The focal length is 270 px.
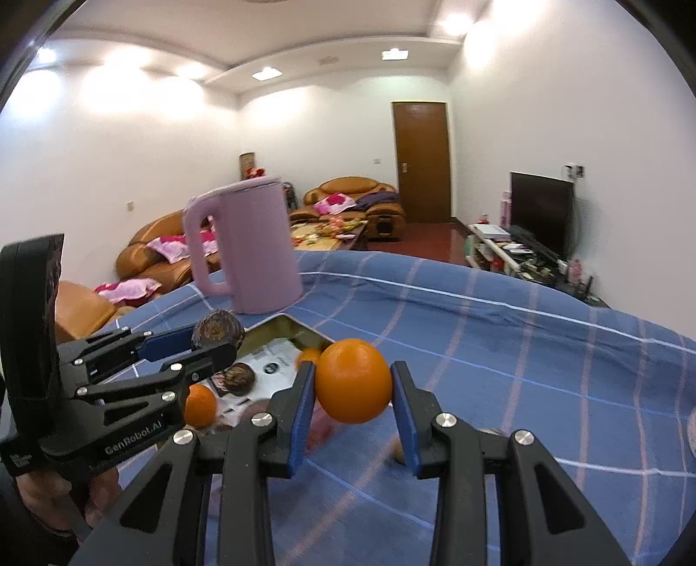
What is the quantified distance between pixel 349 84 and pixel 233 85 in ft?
6.364

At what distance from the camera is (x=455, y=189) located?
3.884 metres

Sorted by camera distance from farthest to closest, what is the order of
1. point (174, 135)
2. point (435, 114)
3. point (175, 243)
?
point (435, 114), point (174, 135), point (175, 243)

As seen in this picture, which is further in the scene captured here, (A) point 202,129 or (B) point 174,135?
(A) point 202,129

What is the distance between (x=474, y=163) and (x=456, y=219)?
1386mm

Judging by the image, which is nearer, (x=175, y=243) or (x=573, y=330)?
(x=573, y=330)

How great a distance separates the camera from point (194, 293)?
464 mm

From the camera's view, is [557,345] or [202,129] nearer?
[557,345]

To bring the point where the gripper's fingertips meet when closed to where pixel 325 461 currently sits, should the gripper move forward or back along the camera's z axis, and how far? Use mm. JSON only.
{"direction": "forward", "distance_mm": 64}

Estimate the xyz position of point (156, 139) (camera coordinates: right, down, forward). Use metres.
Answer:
(-2.292, -1.882, 2.074)

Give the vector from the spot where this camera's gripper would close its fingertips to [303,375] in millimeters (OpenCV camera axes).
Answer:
(-21, -5, -23)

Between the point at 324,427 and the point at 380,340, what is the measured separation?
0.521 ft

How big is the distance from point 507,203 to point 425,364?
2.152m

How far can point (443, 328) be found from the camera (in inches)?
12.92

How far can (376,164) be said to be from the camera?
152.14 inches

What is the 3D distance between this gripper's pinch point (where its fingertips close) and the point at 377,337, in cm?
21.8

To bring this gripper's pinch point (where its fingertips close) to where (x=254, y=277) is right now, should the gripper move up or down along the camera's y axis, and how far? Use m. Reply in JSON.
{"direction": "up", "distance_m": 0.072}

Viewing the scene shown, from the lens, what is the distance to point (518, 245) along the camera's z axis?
1.588 metres

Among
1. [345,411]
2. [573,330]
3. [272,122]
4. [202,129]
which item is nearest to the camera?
[345,411]

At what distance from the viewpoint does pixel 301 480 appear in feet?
0.579

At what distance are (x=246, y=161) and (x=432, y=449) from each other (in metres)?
4.887

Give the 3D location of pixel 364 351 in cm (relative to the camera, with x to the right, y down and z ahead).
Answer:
(0.6, 2.2, 11.3)

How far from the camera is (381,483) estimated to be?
17.1 cm

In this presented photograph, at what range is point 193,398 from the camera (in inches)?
8.37

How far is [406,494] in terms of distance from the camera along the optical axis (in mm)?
159

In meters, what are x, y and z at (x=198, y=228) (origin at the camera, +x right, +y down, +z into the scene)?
(-0.222, -0.104, 0.333)

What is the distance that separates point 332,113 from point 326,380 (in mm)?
4557
